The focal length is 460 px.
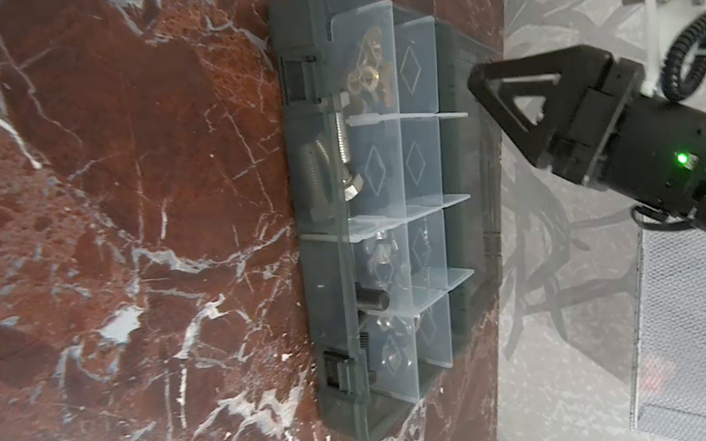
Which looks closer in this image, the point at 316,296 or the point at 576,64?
the point at 576,64

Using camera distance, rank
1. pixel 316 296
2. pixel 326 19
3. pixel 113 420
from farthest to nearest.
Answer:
1. pixel 316 296
2. pixel 326 19
3. pixel 113 420

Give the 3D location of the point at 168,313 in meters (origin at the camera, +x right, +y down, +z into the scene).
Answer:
(-0.099, 0.049, 0.261)

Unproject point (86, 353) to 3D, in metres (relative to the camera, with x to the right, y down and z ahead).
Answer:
(-0.124, 0.060, 0.228)

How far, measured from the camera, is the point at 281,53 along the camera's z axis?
30.5cm

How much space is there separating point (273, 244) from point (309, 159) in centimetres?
6.0

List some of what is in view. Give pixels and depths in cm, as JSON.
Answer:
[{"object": "organizer box", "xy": [350, 410], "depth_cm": 33.1}]

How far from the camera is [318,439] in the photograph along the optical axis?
35.7 cm

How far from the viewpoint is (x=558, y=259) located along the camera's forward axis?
0.684 m

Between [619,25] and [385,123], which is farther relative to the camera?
[619,25]

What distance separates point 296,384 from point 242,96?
0.191 meters

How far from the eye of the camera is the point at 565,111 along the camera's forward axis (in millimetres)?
254

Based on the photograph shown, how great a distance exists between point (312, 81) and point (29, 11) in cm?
13.8

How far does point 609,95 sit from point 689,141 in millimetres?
49

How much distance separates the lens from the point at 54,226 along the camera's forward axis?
0.719 ft

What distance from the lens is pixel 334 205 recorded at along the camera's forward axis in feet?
1.013

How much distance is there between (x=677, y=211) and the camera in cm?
24.2

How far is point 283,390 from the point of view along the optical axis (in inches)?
12.95
